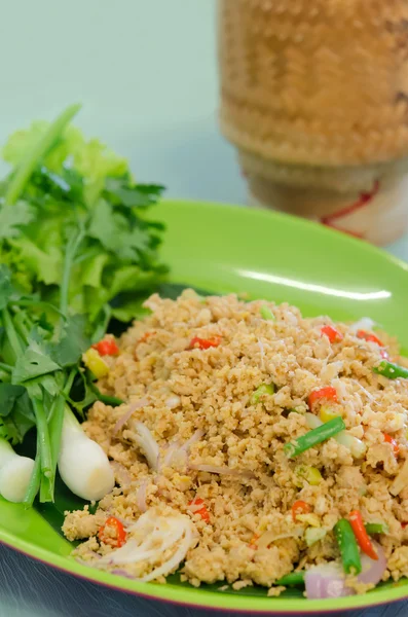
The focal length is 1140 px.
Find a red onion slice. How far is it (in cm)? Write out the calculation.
Location: (336, 577)
Opposite edges: (306, 588), (385, 563)
Size in pixels = sqrt((385 - 306)^2 + (588 - 563)^2) = 83 px
Real size: about 2.9 cm
Distance = focal length * real size / size in pixels = 1140 * 2.9 / 83 = 39.8 cm
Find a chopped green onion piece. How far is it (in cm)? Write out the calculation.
Location: (314, 437)
Opposite edges: (285, 452), (343, 422)
Size in pixels = sqrt((343 - 285)^2 + (452 - 422)^2) = 65 px
Real size: about 2.4 cm
Distance = focal length * real size / size in pixels = 1140 * 2.4 / 65 = 42.1 cm
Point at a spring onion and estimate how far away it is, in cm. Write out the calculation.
Location: (83, 462)
Opposite edges: (64, 409), (99, 499)
Size in pixels = sqrt((99 - 64)^2 + (499 - 409)^2) = 97 px
Real size: about 3.8 cm
Distance = focal length * real size / size in pixels = 1140 * 3.8 / 97 = 44.7 cm
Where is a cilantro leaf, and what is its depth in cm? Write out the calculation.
Location: (117, 232)
Opposite edges: (94, 211), (141, 252)
Size in pixels = sqrt((141 - 94)^2 + (252 - 211)^2) = 62 px
Real size: about 3.1 cm
Distance = focal length * real size / size in pixels = 1140 * 3.1 / 62 = 57.0 cm
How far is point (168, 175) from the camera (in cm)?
76.7
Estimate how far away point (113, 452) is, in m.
0.462
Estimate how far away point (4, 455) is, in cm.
45.6
